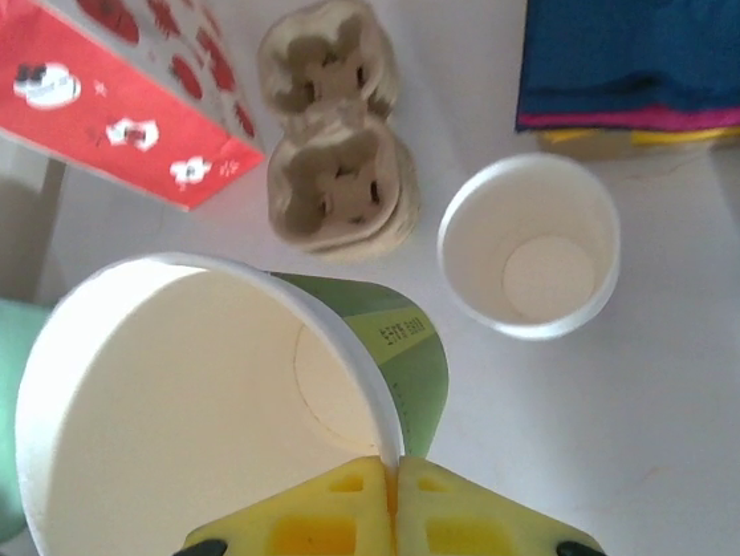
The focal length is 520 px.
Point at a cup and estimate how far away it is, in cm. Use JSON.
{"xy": [524, 291], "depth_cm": 34.6}
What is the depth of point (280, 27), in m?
0.435
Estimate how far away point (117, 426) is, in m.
0.129
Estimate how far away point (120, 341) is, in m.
0.127
